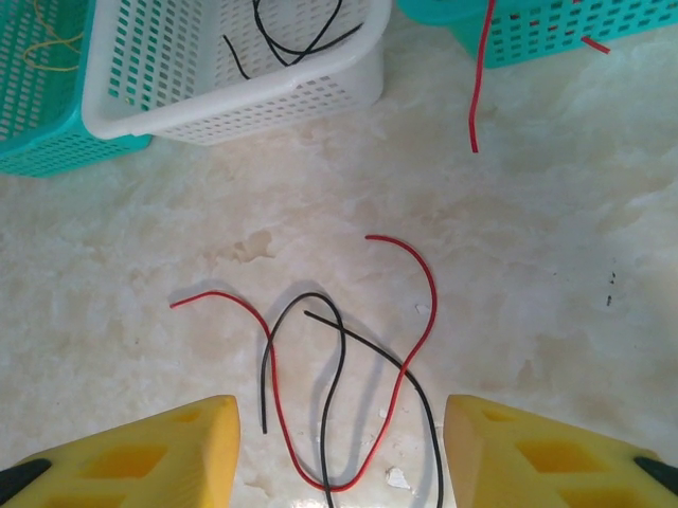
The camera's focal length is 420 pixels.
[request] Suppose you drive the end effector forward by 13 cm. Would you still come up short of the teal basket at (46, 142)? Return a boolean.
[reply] true
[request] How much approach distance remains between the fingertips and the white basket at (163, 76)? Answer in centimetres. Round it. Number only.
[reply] 37
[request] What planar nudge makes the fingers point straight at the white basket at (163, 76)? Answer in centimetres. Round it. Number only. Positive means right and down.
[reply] -17, -6
